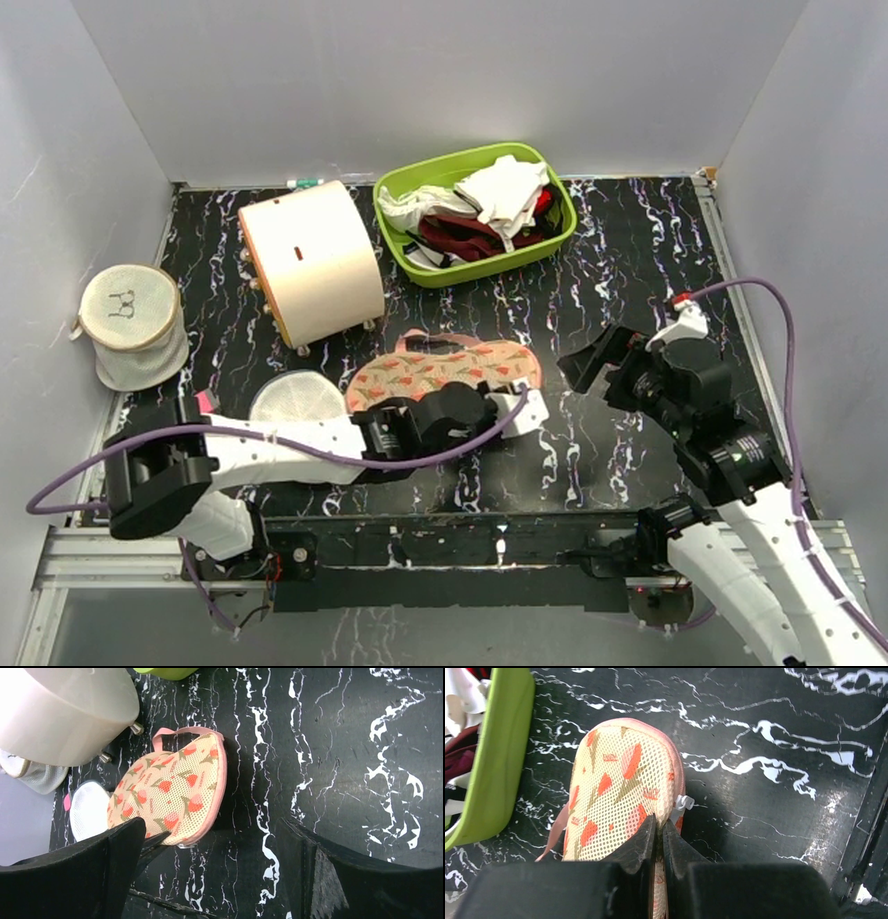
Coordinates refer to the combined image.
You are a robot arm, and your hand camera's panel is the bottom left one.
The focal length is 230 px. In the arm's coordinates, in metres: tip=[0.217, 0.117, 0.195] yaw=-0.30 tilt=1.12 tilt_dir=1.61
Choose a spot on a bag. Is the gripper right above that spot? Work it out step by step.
Bag: pixel (167, 793)
Where the gripper would land: (292, 824)
Error right in the picture ≈ -0.135 m
Error up in the picture ≈ 0.042 m
Picture right, in the arm's axes = (cos(yaw), sin(yaw)) = (cos(-0.30), sin(-0.30)) = (0.955, -0.296)
Picture up, in the arm's axes = (-sin(yaw), cos(yaw)) = (0.296, 0.955)
Move = error right · picture right + error up · picture up = -0.135 · (0.955, -0.296) + 0.042 · (0.296, 0.955) = (-0.116, 0.080) m
Goal = tip + move = (0.217, 0.117) + (-0.116, 0.080) = (0.101, 0.197) m
Distance to move = √((-0.116)² + 0.080²) = 0.141 m
Lined up (within 0.02 m)? 0.141 ≥ 0.02, so no
